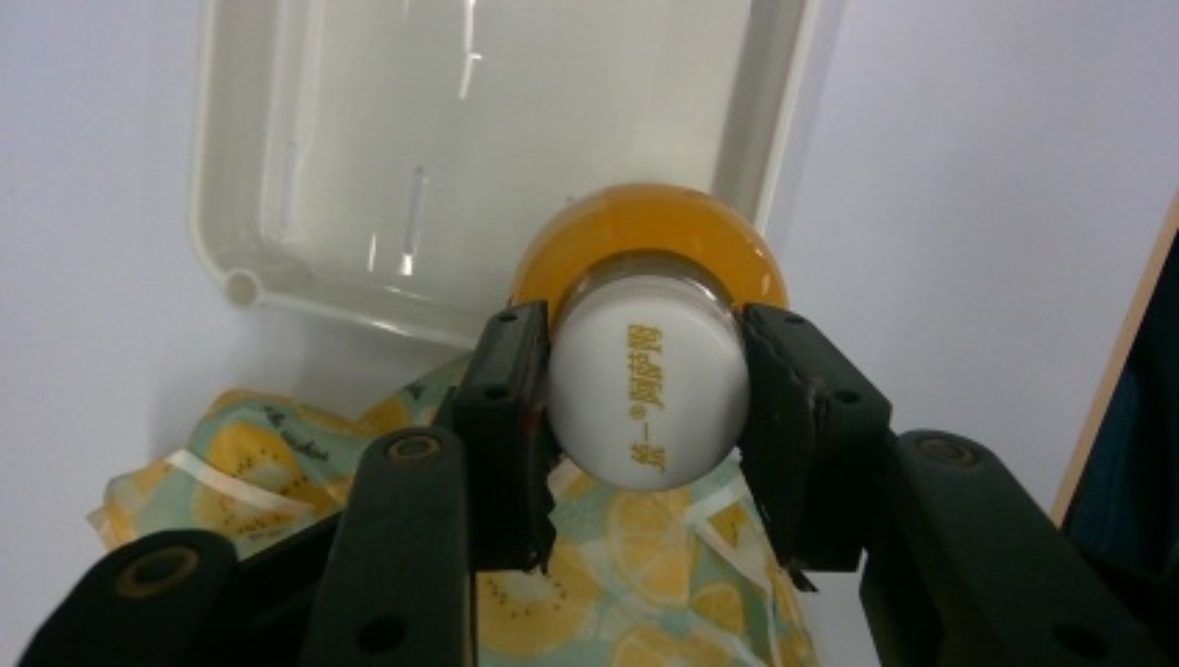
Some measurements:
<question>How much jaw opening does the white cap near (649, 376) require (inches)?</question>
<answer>roughly 1.2 inches</answer>
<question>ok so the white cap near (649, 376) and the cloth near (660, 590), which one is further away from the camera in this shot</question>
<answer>the cloth</answer>
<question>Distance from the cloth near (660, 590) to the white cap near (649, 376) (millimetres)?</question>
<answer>roughly 133 millimetres</answer>
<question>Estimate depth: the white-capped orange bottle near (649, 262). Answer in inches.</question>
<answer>roughly 4.3 inches</answer>
